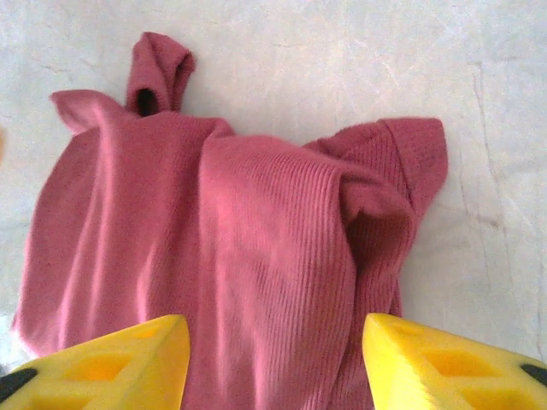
By how much should the gripper move forward to bring its tips level with the cloth @ (268, 239)? I need it in millimetres. Return JSON. -> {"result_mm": 27}
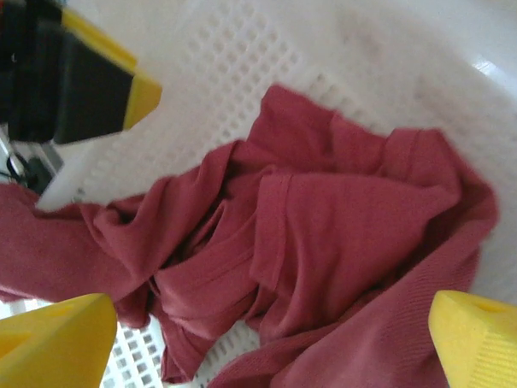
By how much should the gripper move forward to bring its tips level with the cloth @ (318, 230)? I need it in millimetres. Return JSON. -> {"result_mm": 105}
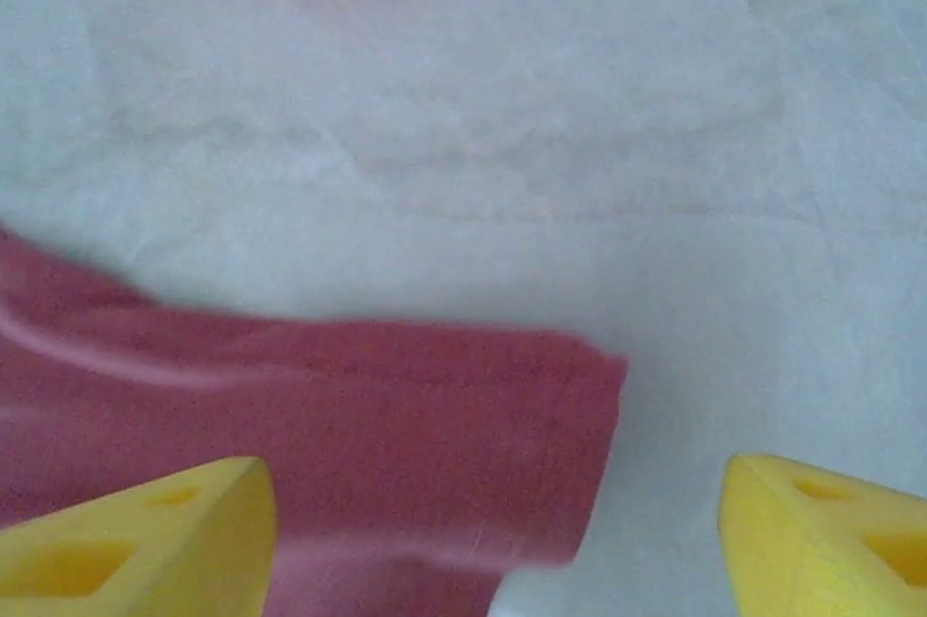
By how much should the gripper move forward to bring its tips level with the cloth @ (433, 455)? I need it in millimetres. Return JSON. -> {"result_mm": 43}
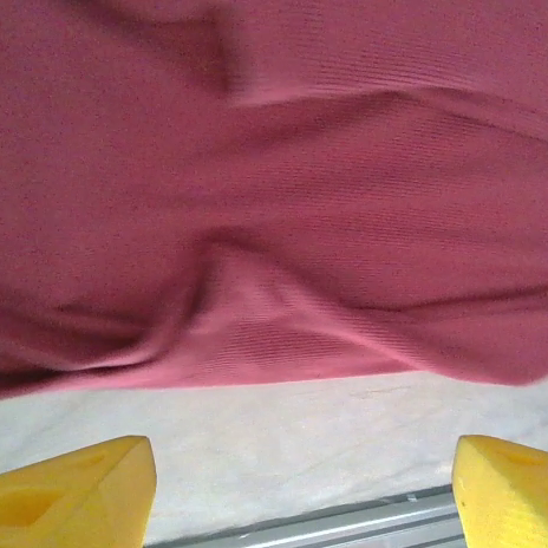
By how much should the gripper move forward to bring its tips level with the cloth @ (248, 191)? I need it in millimetres. Return JSON. -> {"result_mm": 109}
